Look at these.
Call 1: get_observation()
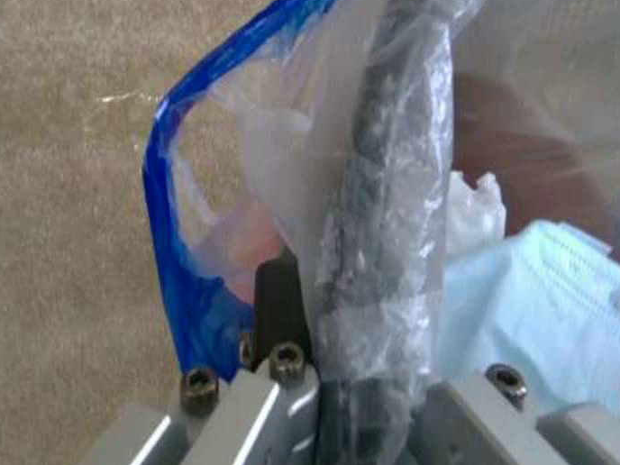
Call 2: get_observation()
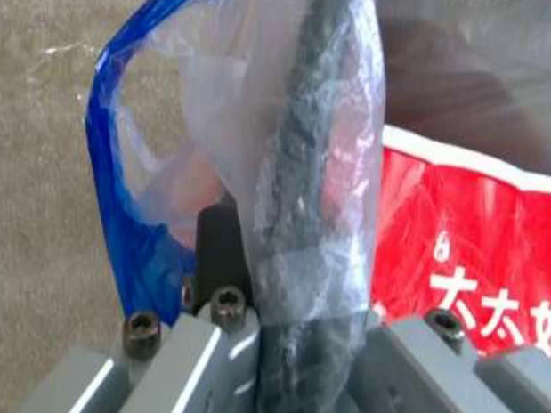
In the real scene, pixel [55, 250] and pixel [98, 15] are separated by 18.9cm, point to point.
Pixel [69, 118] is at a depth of 41.2cm.
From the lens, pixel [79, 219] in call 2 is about 40.8cm away.
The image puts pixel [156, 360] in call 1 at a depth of 40.7cm.
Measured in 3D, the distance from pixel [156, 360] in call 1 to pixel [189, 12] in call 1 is 27.8cm.
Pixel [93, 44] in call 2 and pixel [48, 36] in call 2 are 4.5cm apart.
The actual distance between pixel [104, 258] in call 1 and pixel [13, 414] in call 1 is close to 12.6cm.
